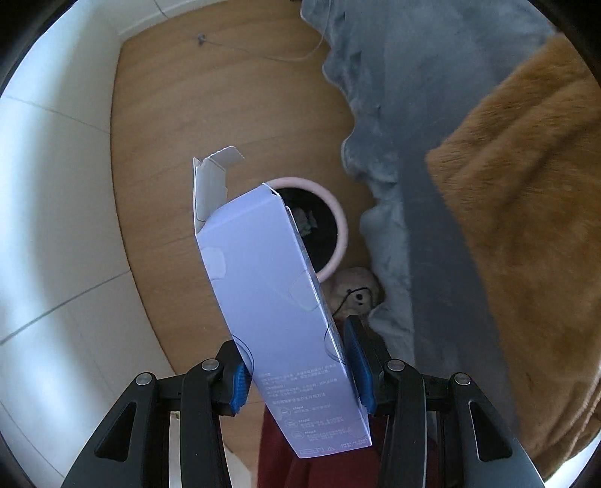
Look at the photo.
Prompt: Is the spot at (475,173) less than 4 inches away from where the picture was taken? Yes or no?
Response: No.

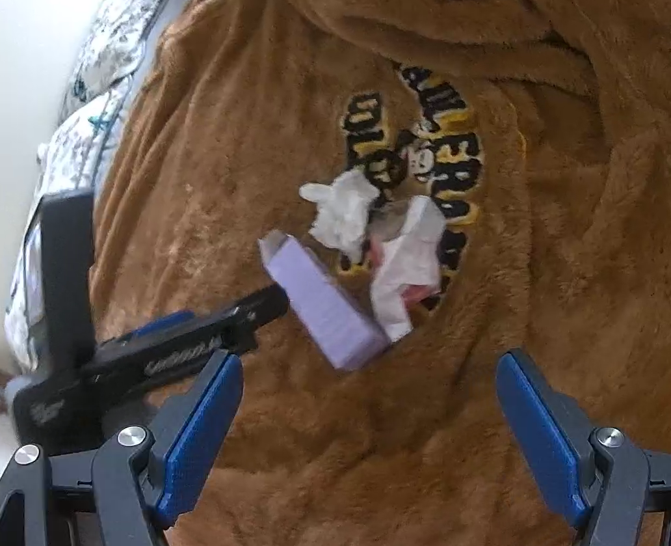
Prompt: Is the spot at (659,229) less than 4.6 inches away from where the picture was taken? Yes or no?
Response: No.

